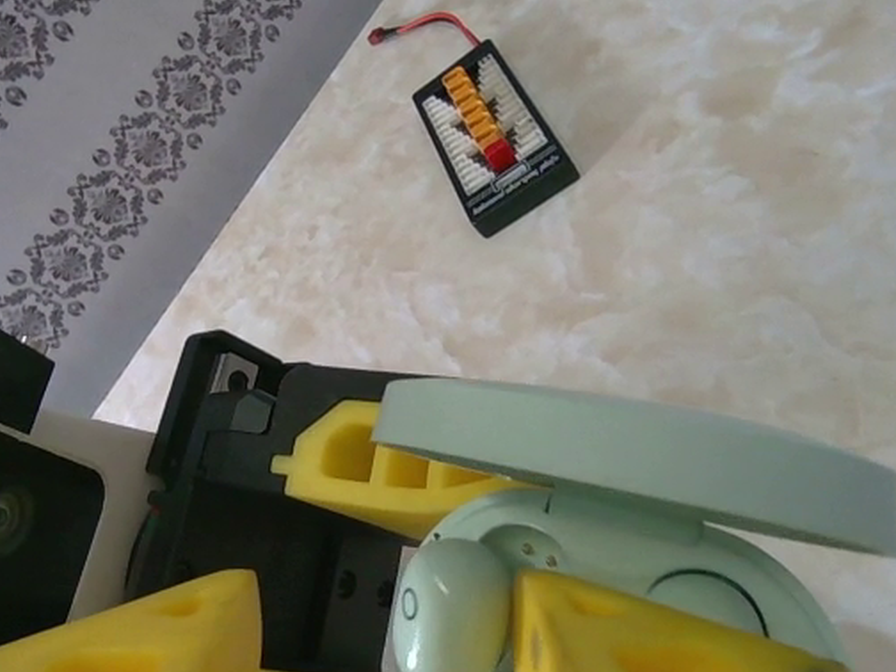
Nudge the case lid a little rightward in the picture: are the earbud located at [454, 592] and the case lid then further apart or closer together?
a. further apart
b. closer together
a
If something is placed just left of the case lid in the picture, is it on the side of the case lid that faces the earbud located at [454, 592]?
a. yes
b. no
a
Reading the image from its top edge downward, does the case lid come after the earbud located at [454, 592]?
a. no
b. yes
a
